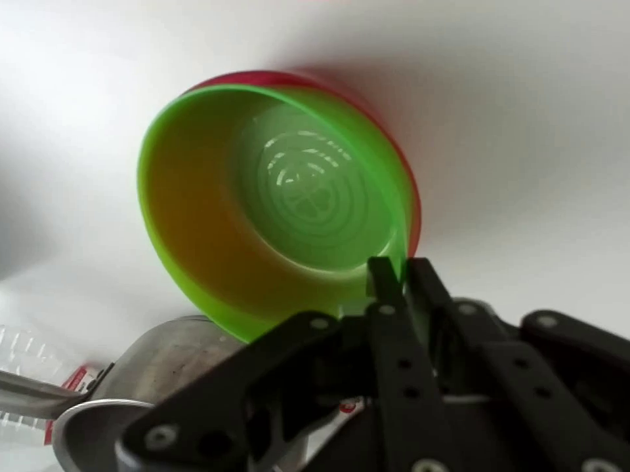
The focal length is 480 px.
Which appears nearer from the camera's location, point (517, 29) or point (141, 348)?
point (517, 29)

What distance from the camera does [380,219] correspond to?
0.225 metres

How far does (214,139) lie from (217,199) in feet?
0.105

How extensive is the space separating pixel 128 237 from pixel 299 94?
0.166 metres

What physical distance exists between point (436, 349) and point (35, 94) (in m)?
0.234

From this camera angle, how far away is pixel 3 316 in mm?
354

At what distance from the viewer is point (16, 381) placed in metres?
0.264

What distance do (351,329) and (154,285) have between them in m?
0.210

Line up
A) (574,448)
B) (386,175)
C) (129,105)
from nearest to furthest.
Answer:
(574,448), (386,175), (129,105)

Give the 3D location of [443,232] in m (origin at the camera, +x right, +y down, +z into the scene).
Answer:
(0.064, -0.002, 0.241)

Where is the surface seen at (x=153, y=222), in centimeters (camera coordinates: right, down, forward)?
(-7.2, -0.6, 21.5)

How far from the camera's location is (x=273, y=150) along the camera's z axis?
22.6cm

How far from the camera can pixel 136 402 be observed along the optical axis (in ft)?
0.801

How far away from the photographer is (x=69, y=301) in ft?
1.090

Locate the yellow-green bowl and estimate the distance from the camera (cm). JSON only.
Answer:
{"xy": [275, 209], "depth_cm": 24.1}

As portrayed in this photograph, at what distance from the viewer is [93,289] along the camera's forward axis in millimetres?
320

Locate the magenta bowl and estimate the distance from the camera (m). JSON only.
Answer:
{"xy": [285, 78], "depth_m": 0.177}

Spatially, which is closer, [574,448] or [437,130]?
[574,448]

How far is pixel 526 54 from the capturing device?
0.190m
